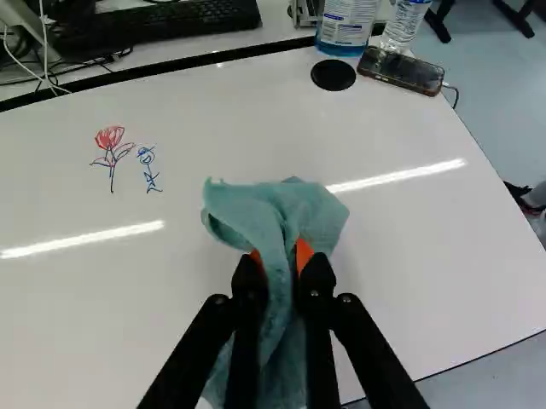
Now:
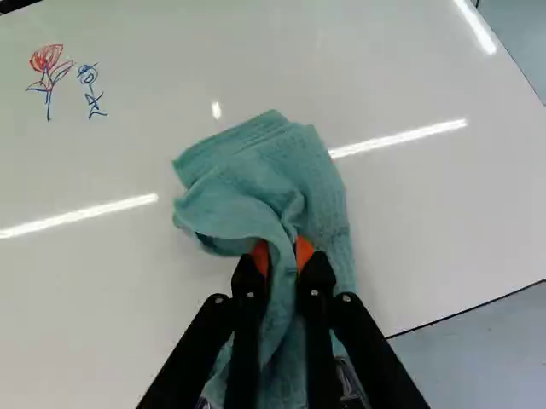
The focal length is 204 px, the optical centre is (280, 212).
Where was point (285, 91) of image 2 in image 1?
[301, 179]
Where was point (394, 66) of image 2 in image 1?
[386, 161]
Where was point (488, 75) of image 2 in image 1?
[461, 169]
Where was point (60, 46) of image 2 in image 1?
[122, 128]
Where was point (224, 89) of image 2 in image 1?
[254, 175]
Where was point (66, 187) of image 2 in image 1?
[125, 249]
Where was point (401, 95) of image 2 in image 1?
[391, 185]
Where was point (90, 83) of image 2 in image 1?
[148, 163]
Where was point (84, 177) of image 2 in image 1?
[140, 242]
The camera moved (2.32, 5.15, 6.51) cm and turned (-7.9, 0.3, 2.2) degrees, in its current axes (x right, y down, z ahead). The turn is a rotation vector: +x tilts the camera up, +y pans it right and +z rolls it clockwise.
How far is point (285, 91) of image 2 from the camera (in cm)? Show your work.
Match in image 1: (301, 179)
Lens distortion: small
With the camera's turn undone = (301, 179) rotated by (7.9, -0.3, -2.2) degrees = (299, 149)
Disparity in y = 149 - 91 = 58 px
Pixels from centre = 149 - 212 = -63 px
Depth = (focal length × move down - pixels from centre × move ahead) / disparity = (204 × 5.15 - (-63) × 6.51) / 58 = (1050.6 - (-410.13)) / 58 = 1460.73 / 58 = 25.2 cm
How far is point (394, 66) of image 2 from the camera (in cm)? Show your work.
Match in image 1: (386, 161)
Lens distortion: small
With the camera's turn undone = (386, 161) rotated by (7.9, -0.3, -2.2) degrees = (387, 126)
Disparity in y = 126 - 66 = 60 px
Pixels from centre = 126 - 212 = -86 px
Depth = (focal length × move down - pixels from centre × move ahead) / disparity = (204 × 5.15 - (-86) × 6.51) / 60 = (1050.6 - (-559.86)) / 60 = 1610.46 / 60 = 26.8 cm
